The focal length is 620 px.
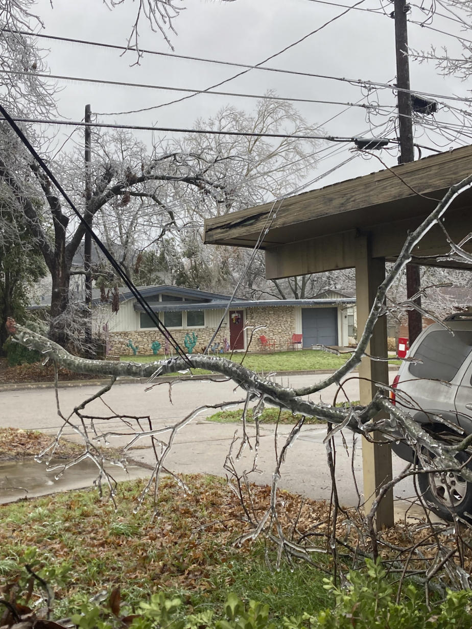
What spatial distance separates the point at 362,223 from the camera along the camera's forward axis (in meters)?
5.08

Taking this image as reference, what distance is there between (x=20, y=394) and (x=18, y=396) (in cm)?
40

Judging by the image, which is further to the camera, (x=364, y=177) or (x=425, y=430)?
(x=364, y=177)

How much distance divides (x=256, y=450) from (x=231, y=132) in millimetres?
9444

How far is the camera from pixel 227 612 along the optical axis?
6.01 feet

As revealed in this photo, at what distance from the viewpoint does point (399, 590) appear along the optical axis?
7.60 feet

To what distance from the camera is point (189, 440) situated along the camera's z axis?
1088cm

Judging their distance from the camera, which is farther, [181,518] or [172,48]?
[181,518]

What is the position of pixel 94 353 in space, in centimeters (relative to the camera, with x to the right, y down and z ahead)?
(-495, 136, 2159)

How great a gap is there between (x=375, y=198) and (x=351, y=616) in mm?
2859

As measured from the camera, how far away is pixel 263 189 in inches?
768

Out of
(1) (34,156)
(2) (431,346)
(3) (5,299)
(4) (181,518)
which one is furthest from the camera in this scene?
(3) (5,299)

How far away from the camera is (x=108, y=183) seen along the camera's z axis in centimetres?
2040

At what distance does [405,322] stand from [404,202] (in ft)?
103

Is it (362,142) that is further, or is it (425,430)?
(362,142)

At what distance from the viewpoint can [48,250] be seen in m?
21.9

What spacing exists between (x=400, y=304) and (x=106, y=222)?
61.4 ft

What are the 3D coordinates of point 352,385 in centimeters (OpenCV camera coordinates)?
(352, 215, 1862)

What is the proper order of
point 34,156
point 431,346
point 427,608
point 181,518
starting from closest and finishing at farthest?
point 427,608, point 34,156, point 181,518, point 431,346

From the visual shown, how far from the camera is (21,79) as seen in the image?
1179 cm

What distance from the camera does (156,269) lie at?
40.5m

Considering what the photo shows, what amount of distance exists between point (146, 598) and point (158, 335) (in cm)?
2948

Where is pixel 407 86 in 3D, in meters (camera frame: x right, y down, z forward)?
(3.76, -5.00, 13.50)
